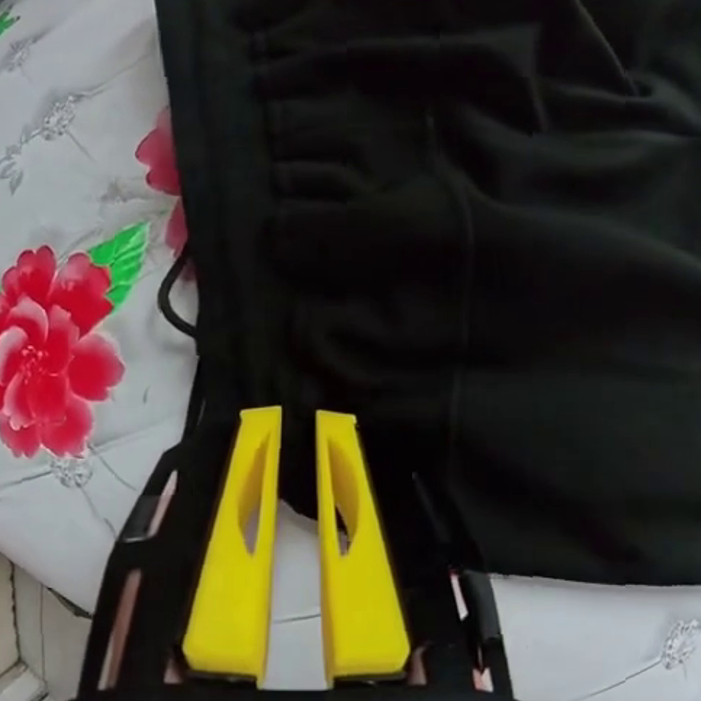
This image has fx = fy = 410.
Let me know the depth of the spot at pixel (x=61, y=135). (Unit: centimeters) 21.8 centimeters.
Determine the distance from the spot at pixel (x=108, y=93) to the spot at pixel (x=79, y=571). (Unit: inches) 12.3 inches.
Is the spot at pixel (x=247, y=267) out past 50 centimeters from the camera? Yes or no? No.
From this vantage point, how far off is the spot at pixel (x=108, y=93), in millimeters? 217 millimeters.
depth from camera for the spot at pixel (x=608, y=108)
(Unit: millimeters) 181 millimeters.
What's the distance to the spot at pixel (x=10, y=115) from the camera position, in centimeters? 22.5 centimeters.
